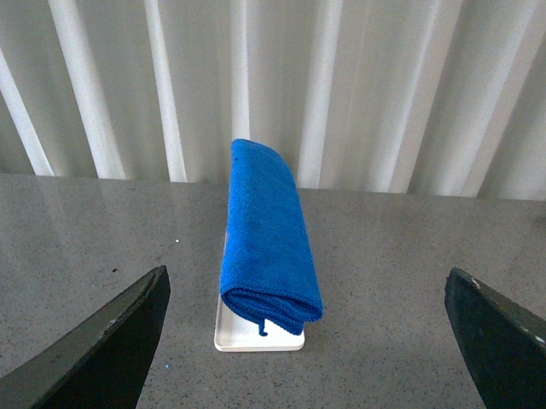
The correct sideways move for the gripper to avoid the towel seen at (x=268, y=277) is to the right.
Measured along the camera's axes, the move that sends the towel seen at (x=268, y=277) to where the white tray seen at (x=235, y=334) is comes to 0.040 metres left, 0.086 metres down and 0.090 metres forward.
